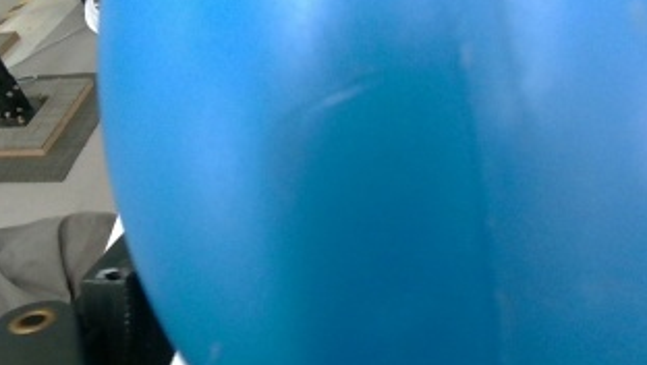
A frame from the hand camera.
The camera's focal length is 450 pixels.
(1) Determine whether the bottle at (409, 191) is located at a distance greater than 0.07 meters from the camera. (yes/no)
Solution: No
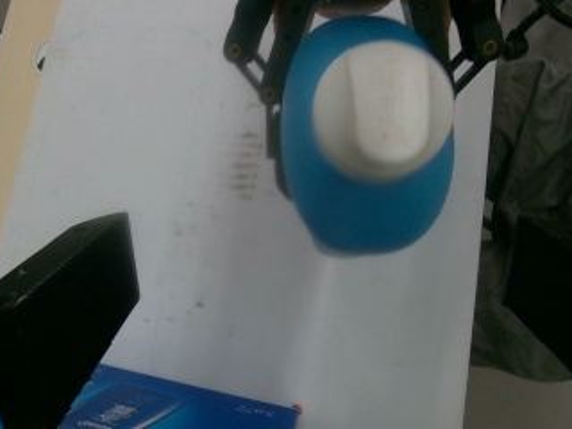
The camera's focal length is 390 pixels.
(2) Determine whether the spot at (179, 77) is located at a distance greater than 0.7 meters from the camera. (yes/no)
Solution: No
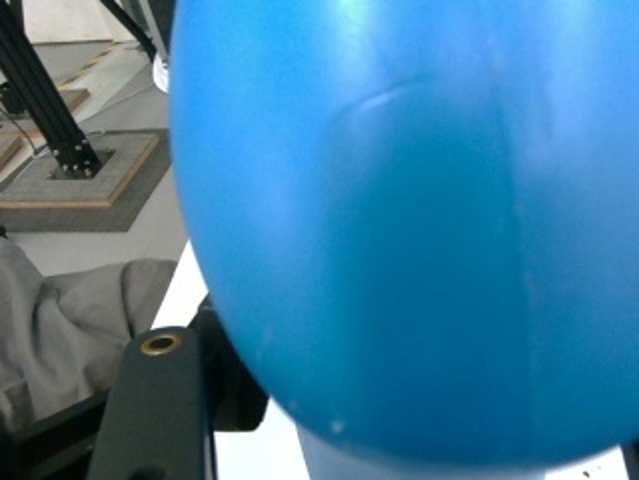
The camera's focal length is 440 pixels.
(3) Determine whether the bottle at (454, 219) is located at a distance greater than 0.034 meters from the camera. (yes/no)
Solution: Yes
